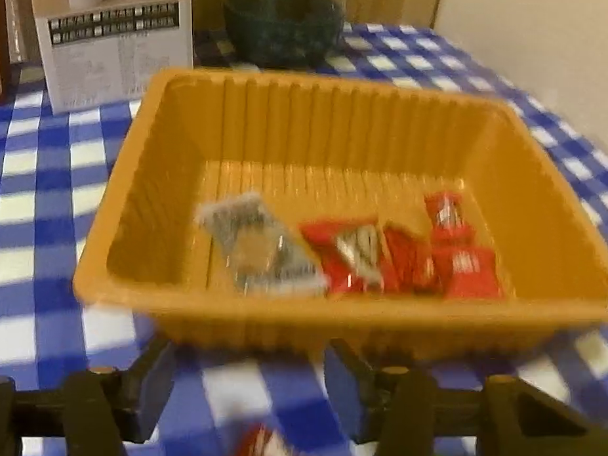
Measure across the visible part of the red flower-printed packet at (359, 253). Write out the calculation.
True size ≈ 3.8 cm
Endpoints: (323, 267), (384, 245)
Size in pixels = √((384 - 323)² + (267 - 245)²) = 65 px
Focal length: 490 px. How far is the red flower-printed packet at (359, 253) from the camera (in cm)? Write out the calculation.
Depth = focal length · true size / size in pixels = 490 · 3.8 / 65 = 28.6 cm
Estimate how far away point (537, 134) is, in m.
0.45
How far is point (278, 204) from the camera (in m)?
0.33
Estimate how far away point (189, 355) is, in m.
0.24
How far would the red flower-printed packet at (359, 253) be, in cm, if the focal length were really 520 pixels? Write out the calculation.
Depth = focal length · true size / size in pixels = 520 · 3.8 / 65 = 30.4 cm
